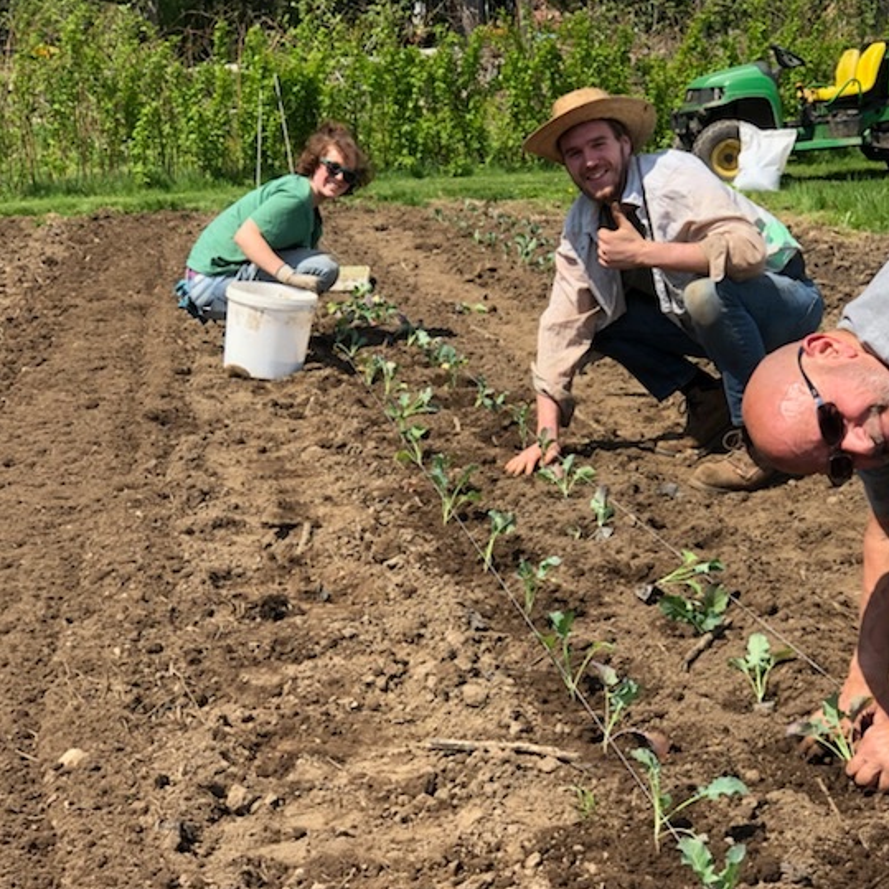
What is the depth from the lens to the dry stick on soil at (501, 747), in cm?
347.5
